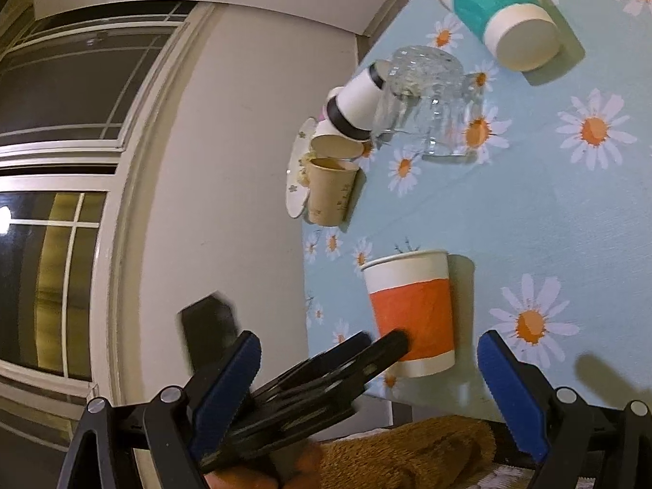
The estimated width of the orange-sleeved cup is 5.8 cm.
